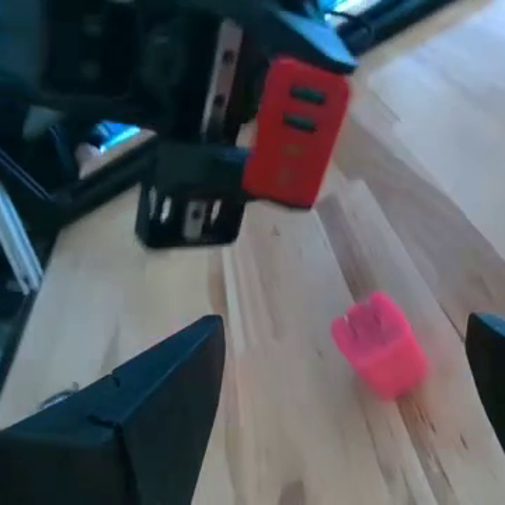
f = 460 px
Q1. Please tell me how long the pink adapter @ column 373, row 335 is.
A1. It's about 50 mm long.

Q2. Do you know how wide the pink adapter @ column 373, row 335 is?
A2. Something like 32 mm.

